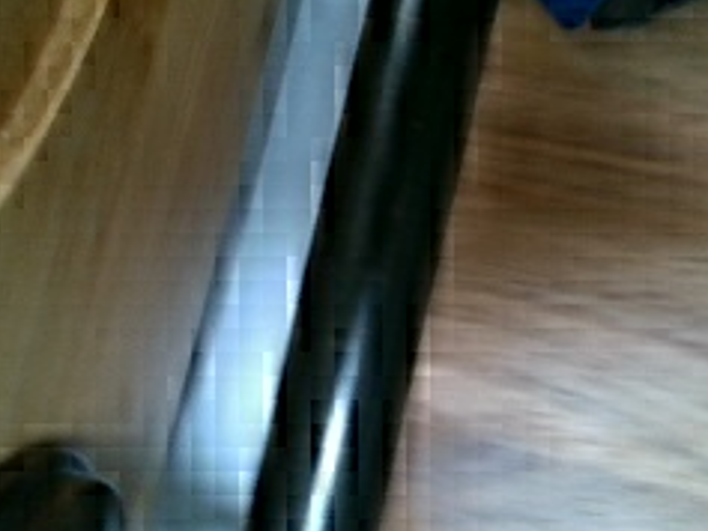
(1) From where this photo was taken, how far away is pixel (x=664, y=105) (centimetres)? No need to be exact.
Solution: 21 centimetres.
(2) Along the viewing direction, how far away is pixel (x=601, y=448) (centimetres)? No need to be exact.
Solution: 20 centimetres.
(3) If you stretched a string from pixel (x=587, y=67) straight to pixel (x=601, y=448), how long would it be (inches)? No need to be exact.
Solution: 3 inches.
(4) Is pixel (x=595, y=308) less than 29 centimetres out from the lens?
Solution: Yes.
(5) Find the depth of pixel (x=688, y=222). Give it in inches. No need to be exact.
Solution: 8 inches.
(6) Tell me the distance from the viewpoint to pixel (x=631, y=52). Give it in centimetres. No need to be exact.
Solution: 21 centimetres.
